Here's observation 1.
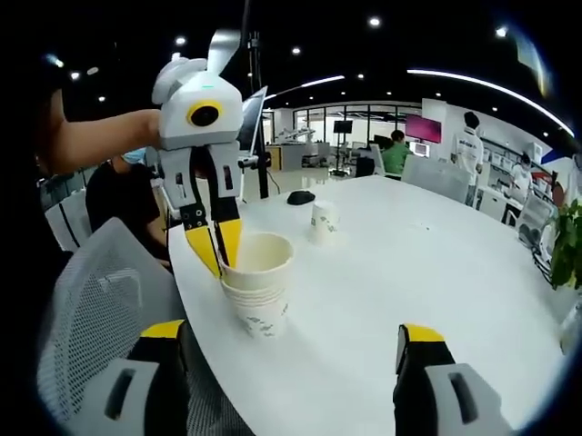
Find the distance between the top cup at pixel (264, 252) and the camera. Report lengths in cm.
Looking through the camera, the top cup at pixel (264, 252) is about 20.7 cm away.
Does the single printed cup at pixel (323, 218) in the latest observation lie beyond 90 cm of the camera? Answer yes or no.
no
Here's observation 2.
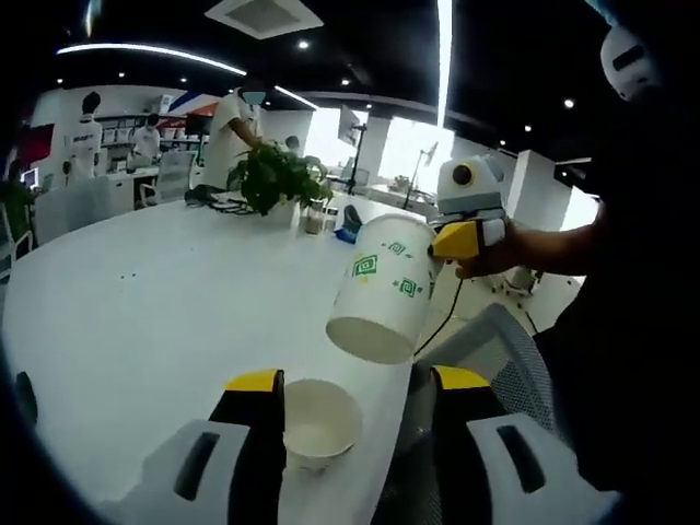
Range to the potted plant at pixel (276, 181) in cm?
The scene depth at the potted plant at pixel (276, 181) is 69.4 cm.
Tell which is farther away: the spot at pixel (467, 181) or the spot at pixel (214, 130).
Of the spot at pixel (467, 181) and the spot at pixel (214, 130), the one with the larger depth is the spot at pixel (214, 130).
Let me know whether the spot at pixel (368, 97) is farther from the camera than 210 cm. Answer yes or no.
yes
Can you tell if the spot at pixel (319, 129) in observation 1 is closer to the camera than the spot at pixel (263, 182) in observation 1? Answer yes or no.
no
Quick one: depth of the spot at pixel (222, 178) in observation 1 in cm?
The camera is separated from the spot at pixel (222, 178) in observation 1 by 16.9 cm.
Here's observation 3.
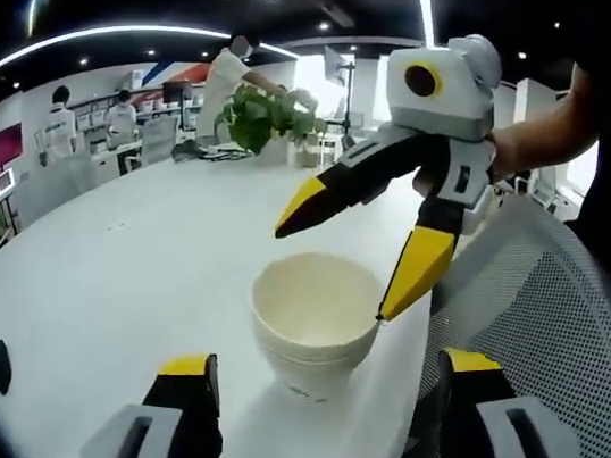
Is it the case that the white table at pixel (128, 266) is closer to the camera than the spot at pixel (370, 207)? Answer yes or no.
yes
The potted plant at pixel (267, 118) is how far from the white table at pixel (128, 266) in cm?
The distance from the white table at pixel (128, 266) to the potted plant at pixel (267, 118) is 60.1 cm.
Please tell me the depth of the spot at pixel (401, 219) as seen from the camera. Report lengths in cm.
The distance between the lens and the spot at pixel (401, 219) is 47.4 cm.
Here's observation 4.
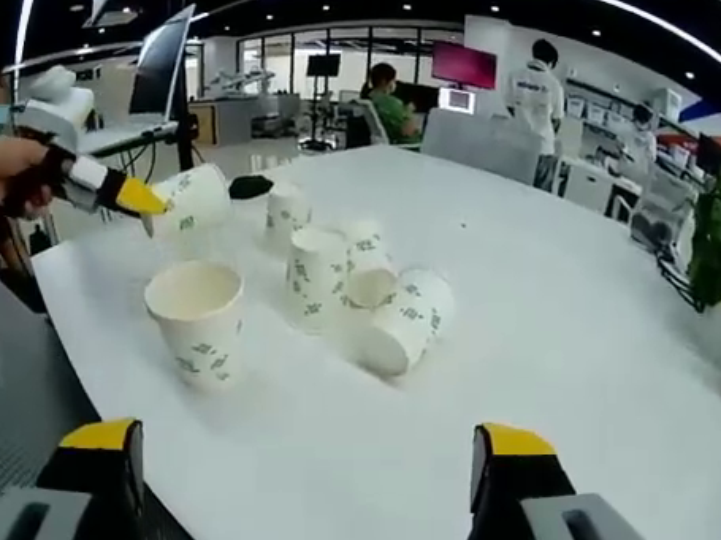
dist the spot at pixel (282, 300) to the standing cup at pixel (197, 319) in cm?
The 3D distance between the spot at pixel (282, 300) and the standing cup at pixel (197, 319) comes to 17.3 cm.
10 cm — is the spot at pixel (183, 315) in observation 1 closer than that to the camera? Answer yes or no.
no
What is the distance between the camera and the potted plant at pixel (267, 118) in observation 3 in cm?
Seen from the camera, the potted plant at pixel (267, 118) in observation 3 lies at a depth of 71.4 cm.
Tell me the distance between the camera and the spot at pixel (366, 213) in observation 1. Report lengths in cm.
The spot at pixel (366, 213) in observation 1 sits 55.4 cm from the camera.
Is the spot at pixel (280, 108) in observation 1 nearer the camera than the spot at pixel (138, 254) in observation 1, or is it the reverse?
Weighing the spot at pixel (280, 108) in observation 1 against the spot at pixel (138, 254) in observation 1 for camera distance, the nearer is the spot at pixel (138, 254) in observation 1.
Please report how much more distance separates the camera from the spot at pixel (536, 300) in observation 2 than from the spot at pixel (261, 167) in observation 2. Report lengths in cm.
The camera's distance to the spot at pixel (536, 300) in observation 2 is greater than its distance to the spot at pixel (261, 167) in observation 2 by 159.8 cm.
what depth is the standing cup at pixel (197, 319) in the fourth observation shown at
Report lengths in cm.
The standing cup at pixel (197, 319) in the fourth observation shown has a depth from the camera of 18.8 cm.
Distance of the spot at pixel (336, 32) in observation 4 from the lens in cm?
The depth of the spot at pixel (336, 32) in observation 4 is 466.1 cm.
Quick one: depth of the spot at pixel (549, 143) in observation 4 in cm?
Relative to the camera, the spot at pixel (549, 143) in observation 4 sits at a depth of 201.0 cm.
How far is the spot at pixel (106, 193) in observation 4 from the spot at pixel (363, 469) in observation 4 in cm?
The actual distance between the spot at pixel (106, 193) in observation 4 and the spot at pixel (363, 469) in observation 4 is close to 30.2 cm.
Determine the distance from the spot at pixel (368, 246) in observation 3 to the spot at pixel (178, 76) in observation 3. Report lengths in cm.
The spot at pixel (178, 76) in observation 3 lies at a distance from the spot at pixel (368, 246) in observation 3 of about 648.9 cm.
